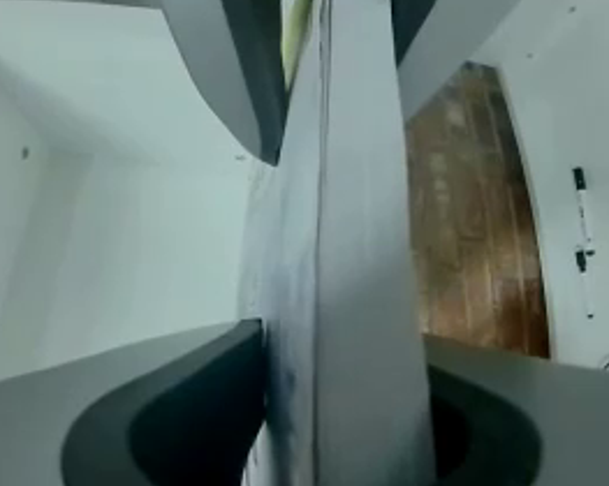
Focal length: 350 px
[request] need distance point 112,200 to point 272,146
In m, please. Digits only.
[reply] 0.377
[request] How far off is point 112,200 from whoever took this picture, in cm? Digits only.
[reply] 40.5
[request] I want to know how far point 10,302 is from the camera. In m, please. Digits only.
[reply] 0.353
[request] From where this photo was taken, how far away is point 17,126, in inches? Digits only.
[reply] 12.1
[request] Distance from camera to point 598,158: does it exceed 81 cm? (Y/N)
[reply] N
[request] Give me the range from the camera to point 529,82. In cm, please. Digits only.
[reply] 55.9
